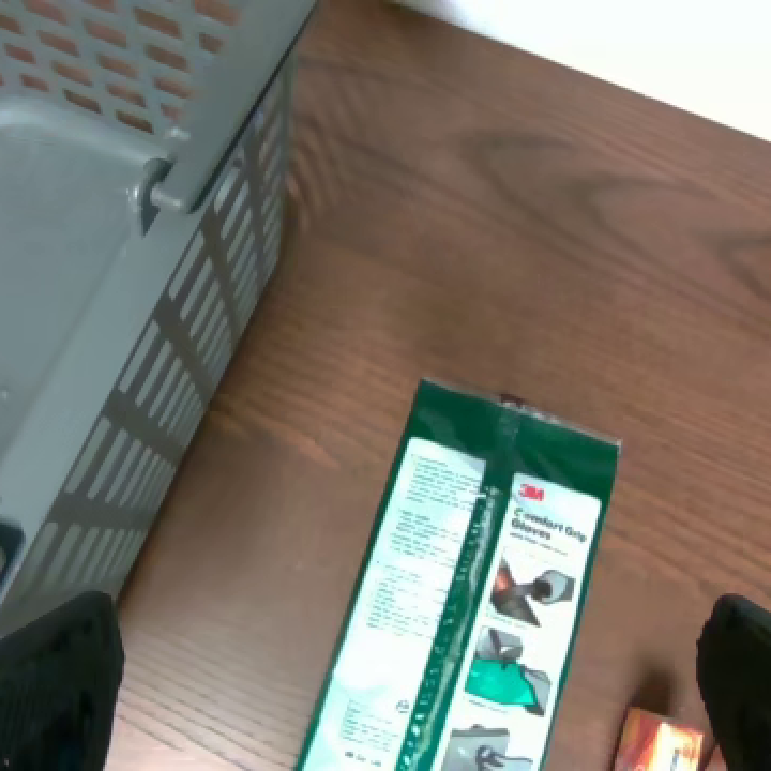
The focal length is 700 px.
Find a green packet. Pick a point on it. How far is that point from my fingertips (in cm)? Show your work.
Where the fingertips would meet: at (398, 632), depth: about 9.5 cm
Green packet: at (446, 682), depth: about 40.3 cm
Ahead = object depth - fingertip depth = 40.3 - 9.5 = 30.8 cm
Right of the fingertips: about 2.5 cm
Down from the fingertips: about 13.8 cm
Total distance = sqrt(ahead^2 + right^2 + down^2) = sqrt(30.8^2 + 2.5^2 + 13.8^2) = 33.8 cm
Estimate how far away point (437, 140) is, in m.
0.51
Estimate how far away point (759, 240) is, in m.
0.51
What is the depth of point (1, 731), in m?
0.07
